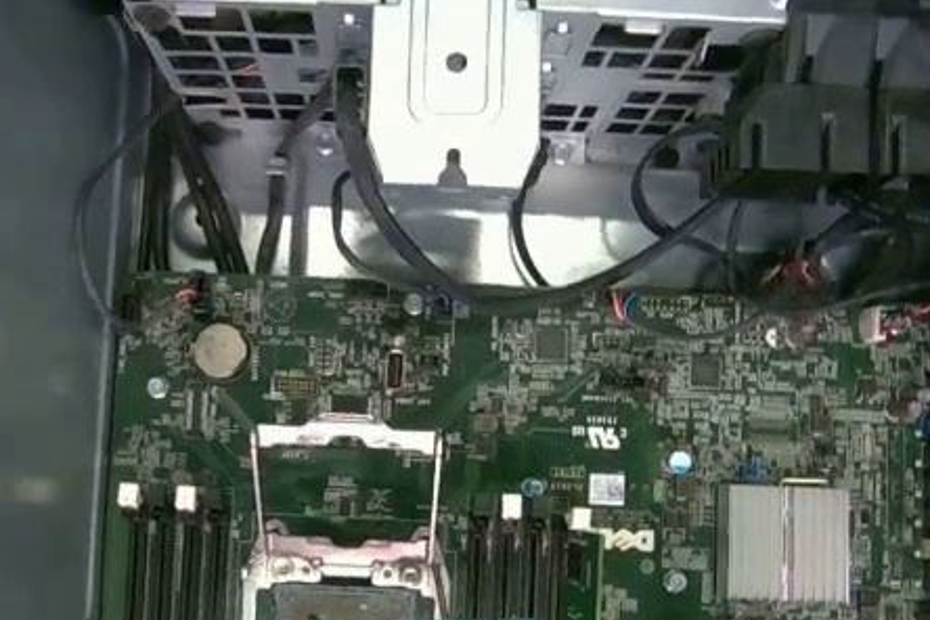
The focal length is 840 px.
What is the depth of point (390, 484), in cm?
30.8
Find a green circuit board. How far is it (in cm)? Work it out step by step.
Pixel: (595, 430)
Edges: (105, 540), (919, 564)
Span in the image = sqrt((919 - 105)**2 + (564 - 540)**2) = 814 px
Physical span ~ 30.1 cm
Distance from the camera = focal length * physical span / span in the image = 840 * 30.1 / 814 = 31.1 cm
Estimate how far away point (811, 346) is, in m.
0.309
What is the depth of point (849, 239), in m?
0.298
